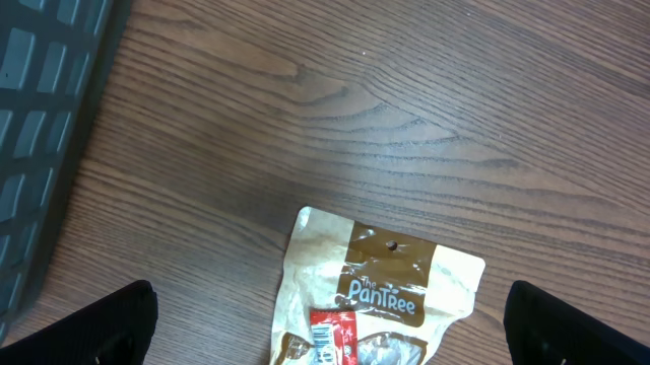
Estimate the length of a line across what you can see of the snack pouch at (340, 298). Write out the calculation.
Physical size: about 13.5 cm
Edges: (281, 283), (446, 327)
Apparent size = sqrt((446 - 281)^2 + (327 - 283)^2) = 171 px
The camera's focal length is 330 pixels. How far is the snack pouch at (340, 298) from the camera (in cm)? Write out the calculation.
Depth = focal length * physical size / apparent size = 330 * 13.5 / 171 = 26.1 cm
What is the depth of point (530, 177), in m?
0.262
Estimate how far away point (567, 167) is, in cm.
26.2
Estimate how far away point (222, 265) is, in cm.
26.1
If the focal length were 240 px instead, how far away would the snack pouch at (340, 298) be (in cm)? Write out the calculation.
Depth = focal length * physical size / apparent size = 240 * 13.5 / 171 = 18.9 cm
